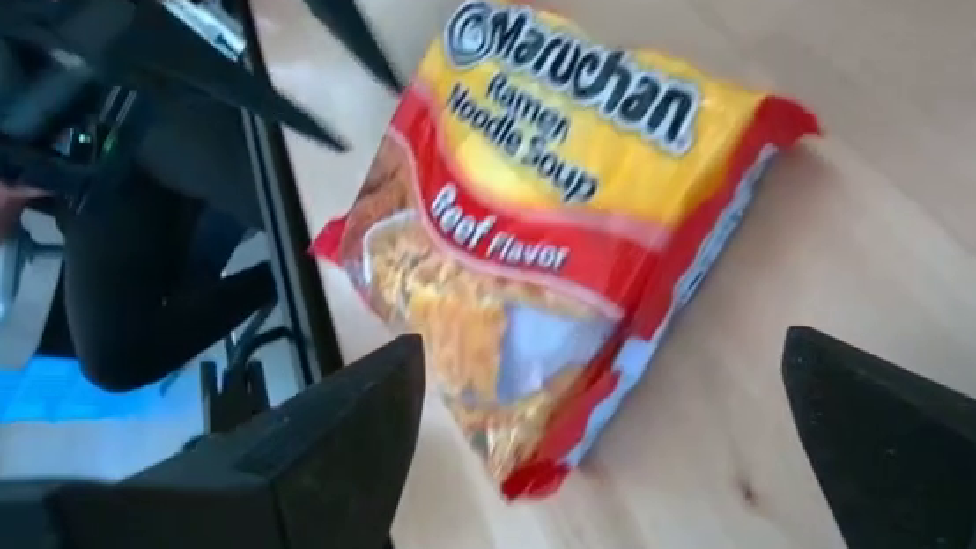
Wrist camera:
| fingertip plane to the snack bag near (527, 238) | 39 mm |
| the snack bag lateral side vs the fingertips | left |
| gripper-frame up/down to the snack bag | 12 mm up |
